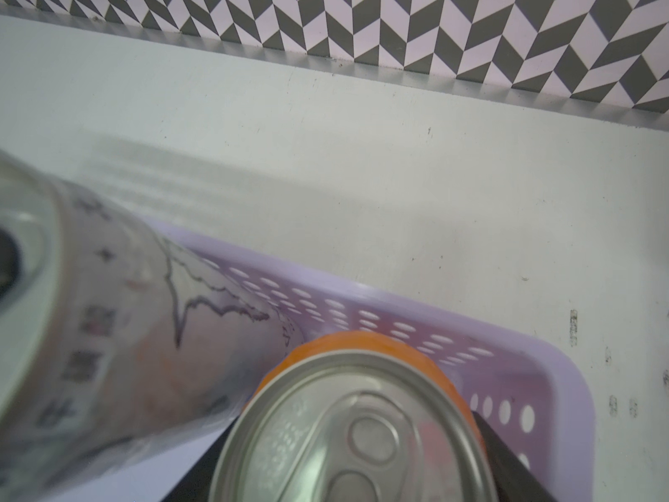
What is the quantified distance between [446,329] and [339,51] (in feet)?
0.844

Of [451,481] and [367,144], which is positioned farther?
[367,144]

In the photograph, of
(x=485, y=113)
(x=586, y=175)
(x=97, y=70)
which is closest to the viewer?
(x=586, y=175)

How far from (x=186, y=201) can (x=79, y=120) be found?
0.149 meters

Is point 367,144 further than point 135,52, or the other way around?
point 135,52

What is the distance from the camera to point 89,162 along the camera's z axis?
252 millimetres

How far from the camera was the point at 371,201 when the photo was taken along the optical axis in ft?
0.705

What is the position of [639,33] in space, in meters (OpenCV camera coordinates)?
(0.209, -0.140, 0.194)

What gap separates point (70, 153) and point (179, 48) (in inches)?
5.73

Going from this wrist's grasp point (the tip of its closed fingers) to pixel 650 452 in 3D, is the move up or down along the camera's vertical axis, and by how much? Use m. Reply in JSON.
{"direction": "down", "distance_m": 0.048}

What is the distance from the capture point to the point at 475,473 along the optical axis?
0.181 feet

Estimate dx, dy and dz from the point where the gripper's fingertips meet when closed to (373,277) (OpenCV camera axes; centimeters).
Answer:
(2.5, -3.7, 10.0)

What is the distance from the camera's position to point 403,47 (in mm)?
246

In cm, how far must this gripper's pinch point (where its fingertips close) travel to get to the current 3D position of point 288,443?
3.8

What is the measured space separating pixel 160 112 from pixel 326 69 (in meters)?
0.160

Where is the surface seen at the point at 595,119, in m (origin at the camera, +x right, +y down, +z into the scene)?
(0.217, -0.102, 0.232)

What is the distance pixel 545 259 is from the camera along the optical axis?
187 mm

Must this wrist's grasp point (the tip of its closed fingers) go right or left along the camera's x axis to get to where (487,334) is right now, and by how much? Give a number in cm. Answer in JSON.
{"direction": "right", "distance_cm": 5.3}

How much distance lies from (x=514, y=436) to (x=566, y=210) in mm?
164

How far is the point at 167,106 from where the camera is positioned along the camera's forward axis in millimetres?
271

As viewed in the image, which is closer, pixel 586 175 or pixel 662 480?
pixel 662 480

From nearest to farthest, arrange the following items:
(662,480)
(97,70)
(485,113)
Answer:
(662,480), (485,113), (97,70)

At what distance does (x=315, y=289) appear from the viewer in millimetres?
114

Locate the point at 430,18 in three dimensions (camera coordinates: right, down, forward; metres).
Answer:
(0.076, -0.170, 0.225)

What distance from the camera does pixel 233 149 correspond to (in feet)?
0.805

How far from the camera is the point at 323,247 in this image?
0.205 meters

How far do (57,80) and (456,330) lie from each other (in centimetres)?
42.2
